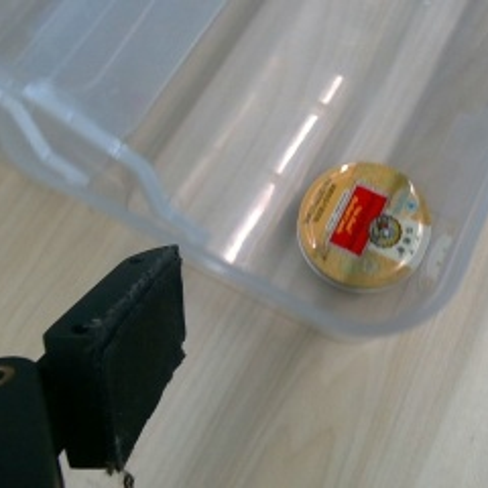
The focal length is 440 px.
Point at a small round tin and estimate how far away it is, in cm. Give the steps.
Pixel: (364, 224)
Edge pixels: (297, 220), (427, 232)
Size in the image = sqrt((427 - 297)**2 + (232 - 220)**2) = 131 px
Physical size ~ 6.8 cm
Depth = focal length * physical size / size in the image = 440 * 6.8 / 131 = 22.8 cm
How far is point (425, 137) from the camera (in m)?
0.277
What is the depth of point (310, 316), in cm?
24.5
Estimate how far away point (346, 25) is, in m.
0.305
